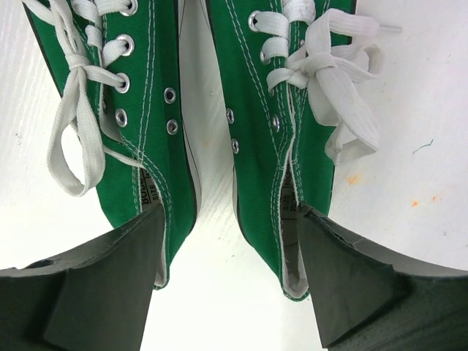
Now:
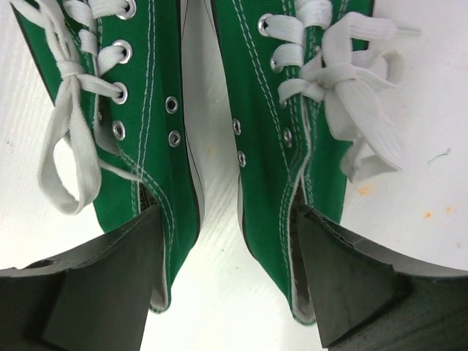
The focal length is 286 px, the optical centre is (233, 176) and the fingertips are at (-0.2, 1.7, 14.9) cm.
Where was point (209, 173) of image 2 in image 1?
[205, 164]
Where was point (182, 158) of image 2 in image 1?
[179, 145]
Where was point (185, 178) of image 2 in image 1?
[182, 165]
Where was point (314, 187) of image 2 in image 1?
[302, 172]
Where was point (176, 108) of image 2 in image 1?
[174, 99]
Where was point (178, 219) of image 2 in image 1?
[175, 201]
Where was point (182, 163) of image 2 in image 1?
[179, 150]
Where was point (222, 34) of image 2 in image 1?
[216, 31]
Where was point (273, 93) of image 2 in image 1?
[262, 84]
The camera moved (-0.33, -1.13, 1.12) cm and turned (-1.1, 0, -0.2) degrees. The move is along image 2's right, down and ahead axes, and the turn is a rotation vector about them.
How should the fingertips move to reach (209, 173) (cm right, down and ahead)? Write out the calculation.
Match in image 1: (205, 164)
Lens distortion: small
With the camera's turn undone = (205, 164) rotated by (1.1, 0, 0.2) degrees = (205, 158)
Disparity in y = 158 - 173 = -15 px
Pixels from centre = 158 - 176 = -18 px
Depth = (focal length * move down - pixels from centre * move ahead) / disparity = (286 * (-1.13) - (-18) * 1.12) / (-15) = (-323.18 - (-20.16)) / (-15) = -303.02 / (-15) = 20.2 cm
Right of the camera = (x - centre x) * depth / focal length = (209 - 233) * 20.2 / 286 = -1.7 cm
Down from the camera = (y - centre y) * depth / focal length = (173 - 176) * 20.2 / 286 = -0.2 cm
Offset = (right, down, depth) - fingertips = (-1.7, -0.2, 20.2) - (-0.2, 1.7, 14.9) = (-1.5, -1.9, 5.3) cm
Between the fingers? no
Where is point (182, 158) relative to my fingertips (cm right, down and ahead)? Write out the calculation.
Match in image 1: (179, 145)
Lens distortion: small
With the camera's turn undone = (179, 145) rotated by (1.1, 0, 0.2) degrees = (179, 139)
Disparity in y = 139 - 158 = -19 px
Pixels from centre = 139 - 176 = -37 px
Depth = (focal length * move down - pixels from centre * move ahead) / disparity = (286 * (-1.13) - (-37) * 1.12) / (-19) = (-323.18 - (-41.44)) / (-19) = -281.74 / (-19) = 14.8 cm
Right of the camera = (x - centre x) * depth / focal length = (182 - 233) * 14.8 / 286 = -2.6 cm
Down from the camera = (y - centre y) * depth / focal length = (158 - 176) * 14.8 / 286 = -0.9 cm
Offset = (right, down, depth) - fingertips = (-2.6, -0.9, 14.8) - (-0.2, 1.7, 14.9) = (-2.4, -2.6, -0.1) cm
Between the fingers? no
